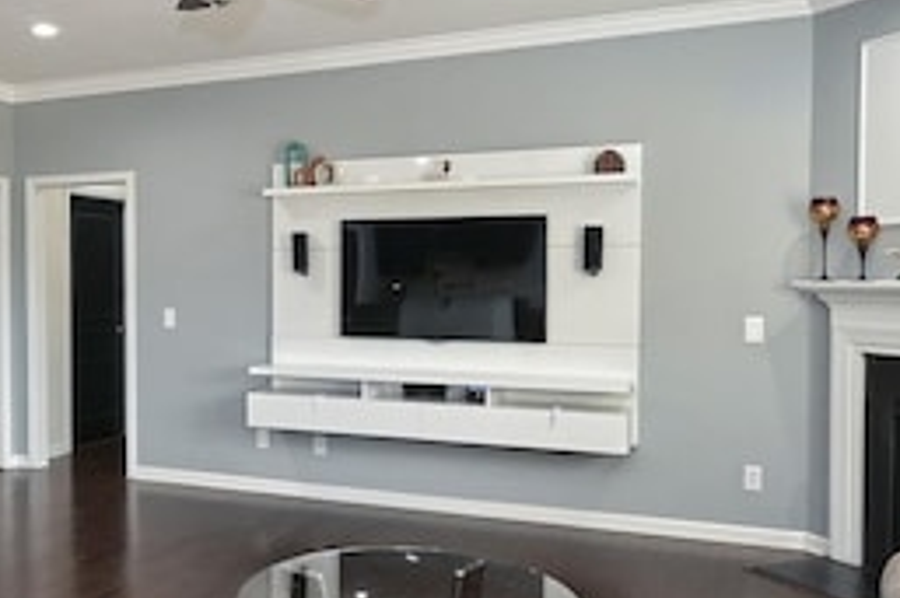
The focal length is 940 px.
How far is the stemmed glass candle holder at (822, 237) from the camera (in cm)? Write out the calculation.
Opposite edges: (824, 195), (824, 279)
Real size ≈ 39.3 cm
Size in the image = 279 - 195 = 84 px
Depth = focal length × real size / size in the image = 940 × 39.3 / 84 = 439.8 cm
